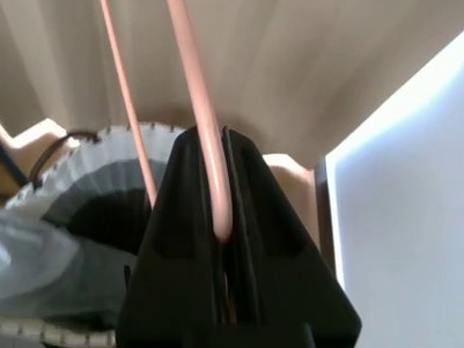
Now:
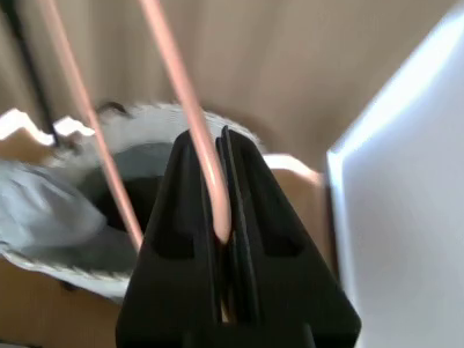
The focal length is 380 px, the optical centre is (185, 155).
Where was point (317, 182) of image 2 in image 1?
[312, 185]
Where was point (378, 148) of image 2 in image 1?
[379, 156]
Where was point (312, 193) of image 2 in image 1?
[307, 196]
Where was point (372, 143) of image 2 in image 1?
[371, 150]
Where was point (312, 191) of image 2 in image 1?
[307, 193]
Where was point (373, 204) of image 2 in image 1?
[371, 215]
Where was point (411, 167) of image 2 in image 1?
[415, 183]
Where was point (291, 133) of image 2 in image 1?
[284, 134]
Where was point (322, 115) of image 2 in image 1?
[318, 117]
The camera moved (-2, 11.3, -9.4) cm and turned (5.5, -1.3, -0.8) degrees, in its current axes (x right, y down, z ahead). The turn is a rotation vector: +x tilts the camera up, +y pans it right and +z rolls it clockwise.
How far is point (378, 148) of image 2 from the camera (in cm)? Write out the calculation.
Match in image 1: (379, 156)
Lens distortion: small
Without the rotation = (379, 156) rotated by (-5.5, 1.3, 0.8) degrees = (391, 196)
Shift in y = 196 - 148 = 48 px
Pixels from centre = 196 - 155 = 41 px
Depth = (focal length * move down - pixels from centre * move ahead) / shift = (380 * 11.3 - 41 * (-9.4)) / 48 = (4294 - (-385.4)) / 48 = 4679.4 / 48 = 97.5 cm
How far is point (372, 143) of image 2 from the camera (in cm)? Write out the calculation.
Match in image 1: (371, 150)
Lens distortion: small
Without the rotation = (371, 150) rotated by (-5.5, 1.3, 0.8) degrees = (382, 189)
Shift in y = 189 - 143 = 46 px
Pixels from centre = 189 - 155 = 34 px
Depth = (focal length * move down - pixels from centre * move ahead) / shift = (380 * 11.3 - 34 * (-9.4)) / 46 = (4294 - (-319.6)) / 46 = 4613.6 / 46 = 100.3 cm
